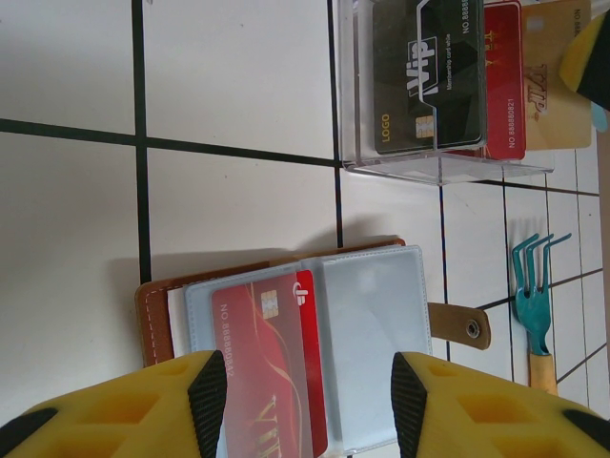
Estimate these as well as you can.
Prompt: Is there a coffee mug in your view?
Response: No, I don't see a coffee mug.

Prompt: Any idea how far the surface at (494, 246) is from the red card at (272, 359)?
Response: 234 millimeters.

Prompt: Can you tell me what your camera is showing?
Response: An open wallet holding a red card lies on a white tiled surface with dark grout, near a clear holder of cards and a small teal garden fork, with yellow and black gripper fingers at the bottom edge.

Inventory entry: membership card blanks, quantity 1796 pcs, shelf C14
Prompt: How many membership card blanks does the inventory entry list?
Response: The entry lists 1796 pcs of membership card blanks.

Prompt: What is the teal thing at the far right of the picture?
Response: A small hand fork with a wooden handle.

